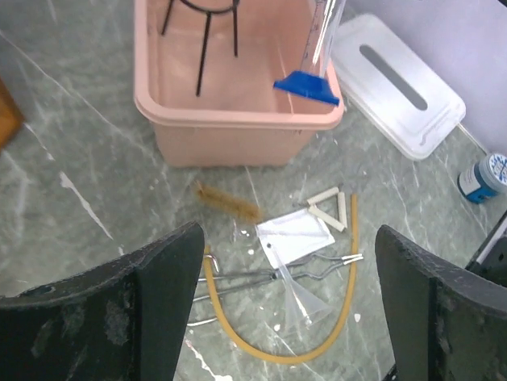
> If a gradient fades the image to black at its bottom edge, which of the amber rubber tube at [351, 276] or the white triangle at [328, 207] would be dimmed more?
The amber rubber tube
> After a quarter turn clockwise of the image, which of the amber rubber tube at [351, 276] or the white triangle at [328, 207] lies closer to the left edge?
The amber rubber tube
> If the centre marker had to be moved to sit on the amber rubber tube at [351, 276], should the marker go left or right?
Right
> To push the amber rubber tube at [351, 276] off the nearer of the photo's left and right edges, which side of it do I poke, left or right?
Left
